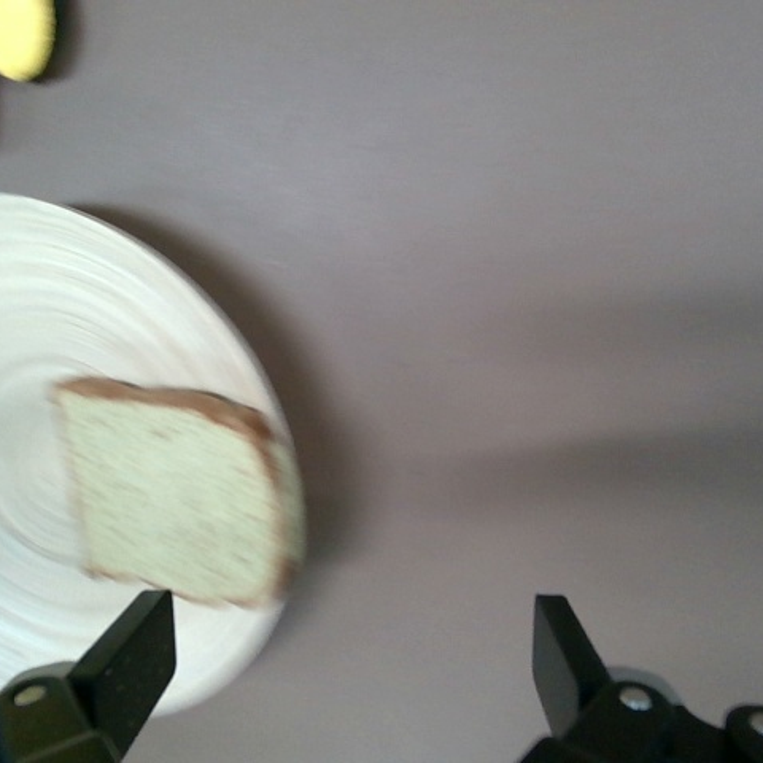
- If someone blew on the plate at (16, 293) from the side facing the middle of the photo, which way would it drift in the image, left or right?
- left
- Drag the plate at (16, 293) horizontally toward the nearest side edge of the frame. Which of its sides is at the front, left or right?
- left
